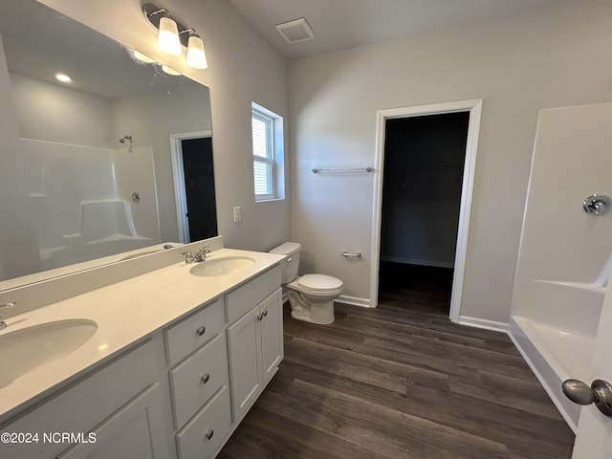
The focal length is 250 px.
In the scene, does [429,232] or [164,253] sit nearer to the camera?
[164,253]

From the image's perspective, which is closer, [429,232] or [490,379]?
[490,379]

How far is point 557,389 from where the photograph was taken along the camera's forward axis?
59.8 inches

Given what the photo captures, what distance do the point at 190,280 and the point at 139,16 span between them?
1.36 meters

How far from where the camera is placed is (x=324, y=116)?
260cm

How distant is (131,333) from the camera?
0.78 meters

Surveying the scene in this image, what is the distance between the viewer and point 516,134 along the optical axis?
2020 mm

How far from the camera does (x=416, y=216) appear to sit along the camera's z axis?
405 cm

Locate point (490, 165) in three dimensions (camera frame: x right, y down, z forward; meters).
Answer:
(1.55, -0.54, 2.13)

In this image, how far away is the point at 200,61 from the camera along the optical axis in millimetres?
1461

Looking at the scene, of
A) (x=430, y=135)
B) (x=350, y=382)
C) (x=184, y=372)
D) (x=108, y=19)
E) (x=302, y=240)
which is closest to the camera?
(x=184, y=372)

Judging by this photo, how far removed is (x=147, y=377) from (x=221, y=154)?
4.75ft

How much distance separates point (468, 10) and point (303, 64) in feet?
4.68

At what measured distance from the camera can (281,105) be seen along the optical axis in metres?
2.58

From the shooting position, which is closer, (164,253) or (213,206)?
(164,253)

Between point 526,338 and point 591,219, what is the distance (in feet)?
3.25

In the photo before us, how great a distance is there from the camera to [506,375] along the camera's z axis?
177cm

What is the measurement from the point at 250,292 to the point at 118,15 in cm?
148

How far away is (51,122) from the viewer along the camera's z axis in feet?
3.28

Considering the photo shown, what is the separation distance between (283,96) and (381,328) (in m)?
2.49

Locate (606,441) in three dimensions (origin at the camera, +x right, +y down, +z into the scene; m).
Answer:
(0.55, 0.38, 0.46)

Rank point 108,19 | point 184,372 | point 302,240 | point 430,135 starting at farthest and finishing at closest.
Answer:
point 430,135
point 302,240
point 108,19
point 184,372

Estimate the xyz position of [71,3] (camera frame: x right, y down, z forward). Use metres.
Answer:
(-0.96, -0.93, 1.04)
